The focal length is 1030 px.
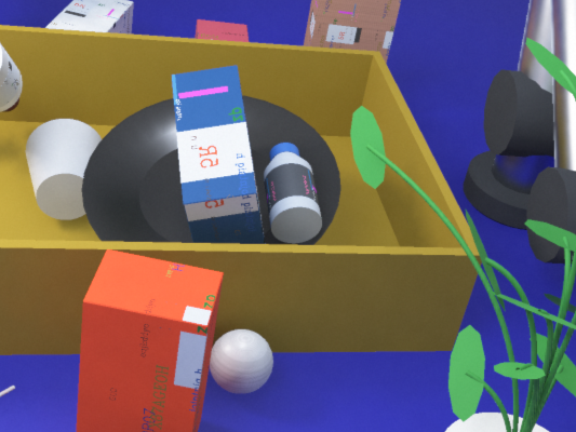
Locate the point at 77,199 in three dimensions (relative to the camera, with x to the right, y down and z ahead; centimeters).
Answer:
(-21.2, -1.7, 104.0)

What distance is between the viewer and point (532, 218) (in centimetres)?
108.1

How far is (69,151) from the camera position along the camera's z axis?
1043 millimetres

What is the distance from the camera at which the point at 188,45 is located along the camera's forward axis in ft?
3.904

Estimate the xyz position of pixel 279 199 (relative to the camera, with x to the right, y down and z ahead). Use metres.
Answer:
(-0.008, -0.016, 0.965)

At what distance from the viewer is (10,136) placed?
46.56 inches

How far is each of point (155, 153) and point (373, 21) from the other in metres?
0.366

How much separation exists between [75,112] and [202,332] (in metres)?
0.554

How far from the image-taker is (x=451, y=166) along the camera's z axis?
1.289 meters

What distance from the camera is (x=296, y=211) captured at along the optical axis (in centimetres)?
95.4

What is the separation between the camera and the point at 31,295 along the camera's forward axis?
0.873 metres

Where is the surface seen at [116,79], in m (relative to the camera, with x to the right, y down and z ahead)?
(-0.200, -0.159, 1.200)

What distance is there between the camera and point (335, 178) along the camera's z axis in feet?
3.399

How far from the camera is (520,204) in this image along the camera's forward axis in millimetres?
1178

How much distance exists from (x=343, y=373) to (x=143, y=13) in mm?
753

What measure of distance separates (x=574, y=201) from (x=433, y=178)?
14.0cm
